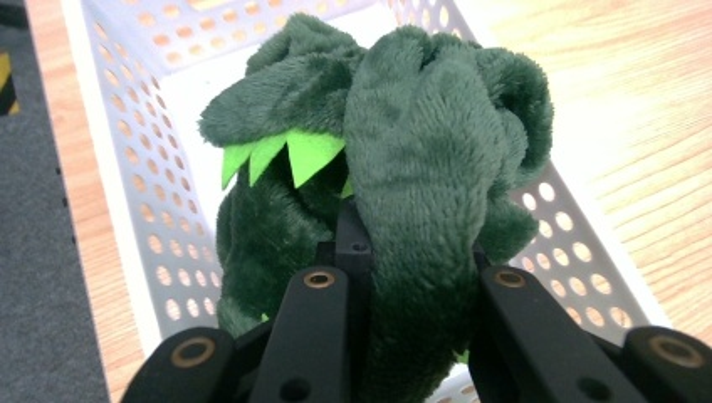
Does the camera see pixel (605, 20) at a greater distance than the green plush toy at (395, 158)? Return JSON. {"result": true}
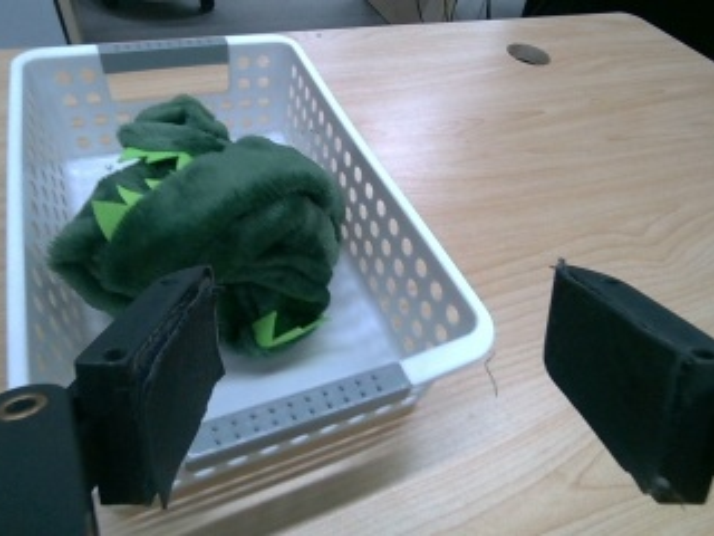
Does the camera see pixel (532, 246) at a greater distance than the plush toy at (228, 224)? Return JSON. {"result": true}
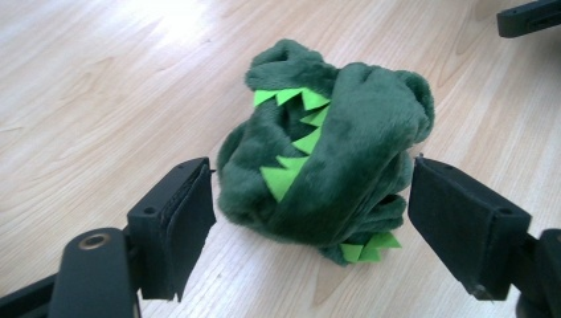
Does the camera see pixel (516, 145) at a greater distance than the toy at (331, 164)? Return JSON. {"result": true}
